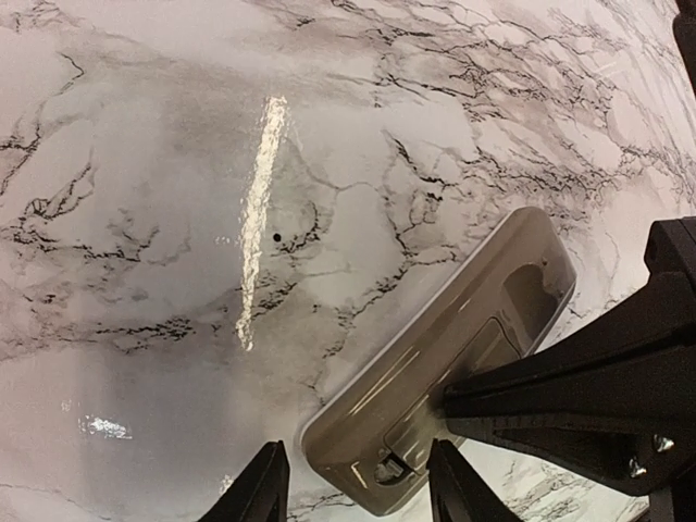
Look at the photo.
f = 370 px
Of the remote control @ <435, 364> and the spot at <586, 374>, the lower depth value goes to the spot at <586, 374>.
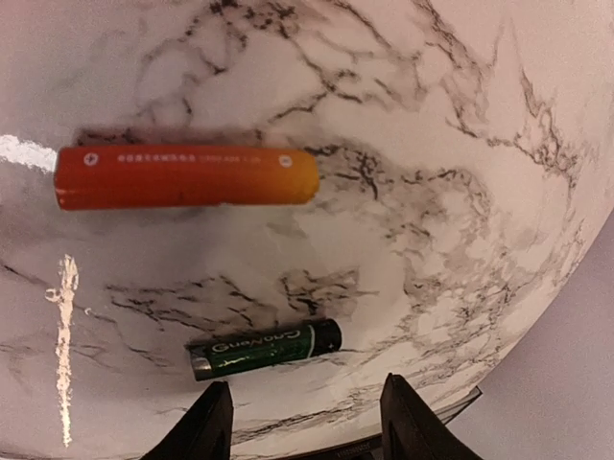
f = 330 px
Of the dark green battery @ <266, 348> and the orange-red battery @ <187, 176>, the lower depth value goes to the orange-red battery.
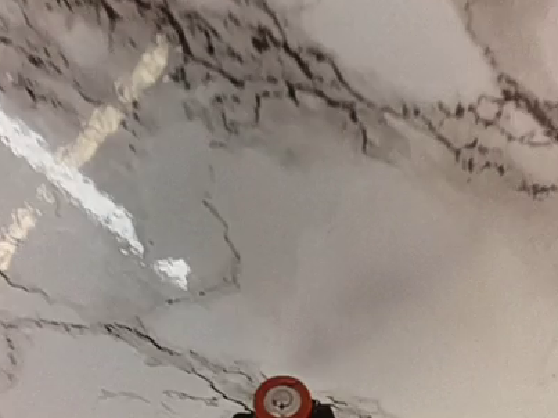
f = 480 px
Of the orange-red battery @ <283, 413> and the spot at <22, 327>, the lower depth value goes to the orange-red battery @ <283, 413>.
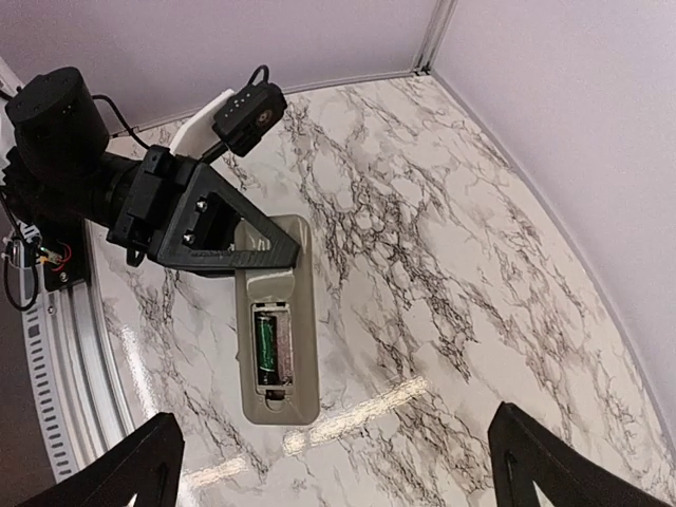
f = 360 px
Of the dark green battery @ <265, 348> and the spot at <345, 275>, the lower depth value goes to the dark green battery @ <265, 348>.
